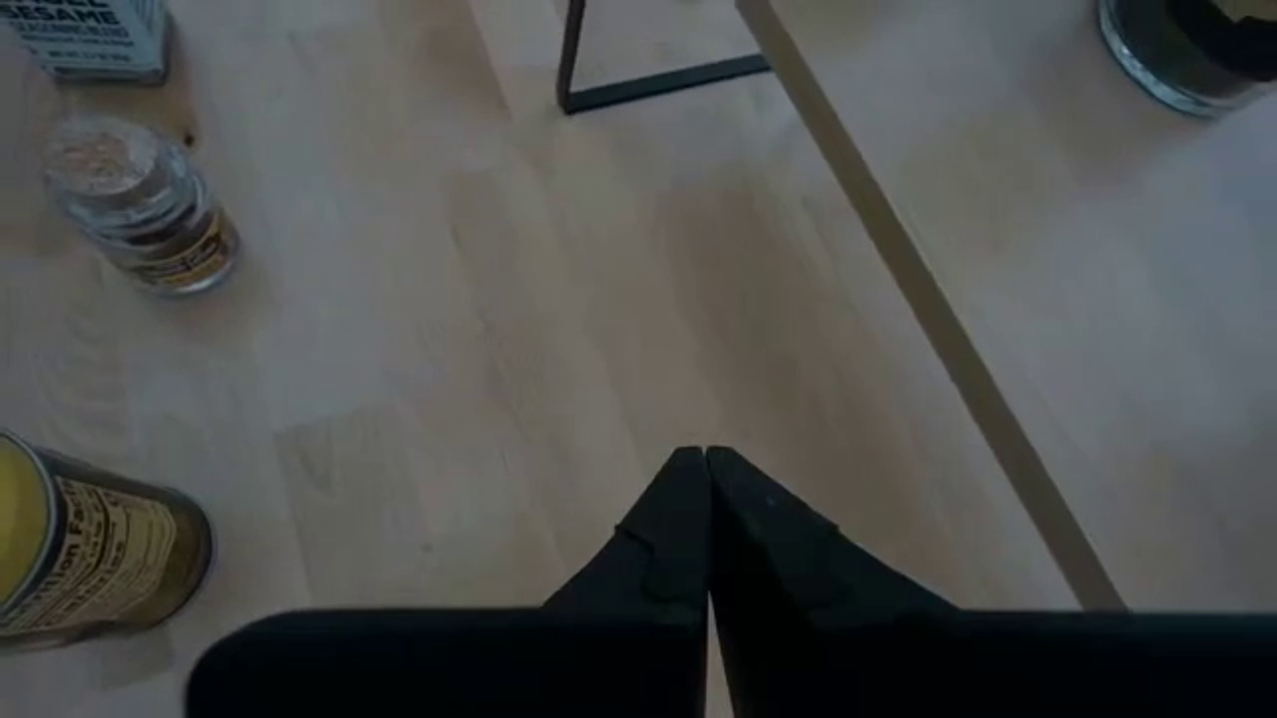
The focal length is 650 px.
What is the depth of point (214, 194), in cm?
26.3
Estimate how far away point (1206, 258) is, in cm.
17.6
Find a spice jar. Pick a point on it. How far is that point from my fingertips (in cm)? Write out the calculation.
Where the fingertips would meet: pixel (706, 470), depth ≈ 10.9 cm
Spice jar: pixel (122, 178), depth ≈ 19.8 cm
Forward = object depth - fingertip depth = 19.8 - 10.9 = 8.9 cm
Right of the fingertips ≈ -17.1 cm
Down from the fingertips ≈ -7.4 cm
Total distance = sqrt(forward^2 + right^2 + down^2) = sqrt(8.9^2 + (-17.1)^2 + (-7.4)^2) = 20.6 cm
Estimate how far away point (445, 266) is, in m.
0.277
